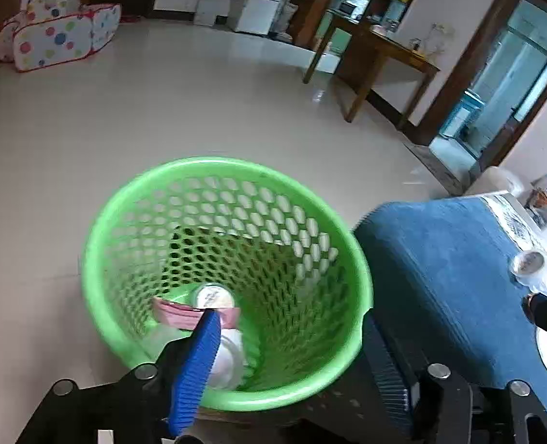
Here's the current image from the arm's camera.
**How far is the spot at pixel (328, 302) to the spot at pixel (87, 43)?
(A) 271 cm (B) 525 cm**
(A)

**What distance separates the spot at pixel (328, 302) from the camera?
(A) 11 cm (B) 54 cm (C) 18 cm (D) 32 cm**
(D)

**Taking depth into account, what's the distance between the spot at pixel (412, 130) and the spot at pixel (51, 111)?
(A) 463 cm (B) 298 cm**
(B)

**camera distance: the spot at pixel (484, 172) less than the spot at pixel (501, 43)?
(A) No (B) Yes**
(B)

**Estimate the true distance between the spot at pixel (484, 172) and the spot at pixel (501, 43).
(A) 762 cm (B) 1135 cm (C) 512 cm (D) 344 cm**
(D)

